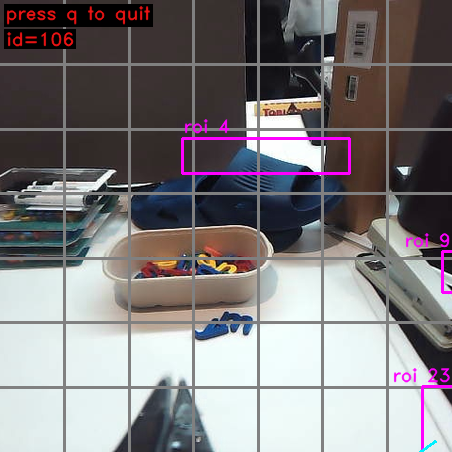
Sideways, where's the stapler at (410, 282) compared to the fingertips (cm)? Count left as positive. -20.4
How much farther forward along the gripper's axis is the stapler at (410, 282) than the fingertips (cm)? 28.4
